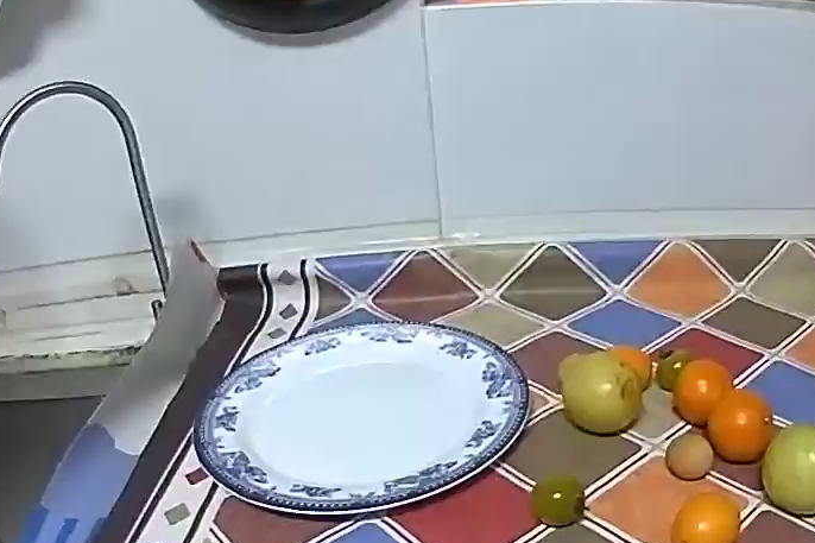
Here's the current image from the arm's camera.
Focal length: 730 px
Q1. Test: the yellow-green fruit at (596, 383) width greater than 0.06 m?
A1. No

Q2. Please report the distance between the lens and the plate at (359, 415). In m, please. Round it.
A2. 0.49 m

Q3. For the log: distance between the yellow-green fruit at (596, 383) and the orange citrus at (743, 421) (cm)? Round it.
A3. 9 cm

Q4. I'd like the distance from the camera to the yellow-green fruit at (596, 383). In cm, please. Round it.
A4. 43 cm

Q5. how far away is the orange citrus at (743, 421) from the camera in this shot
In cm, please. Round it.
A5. 40 cm

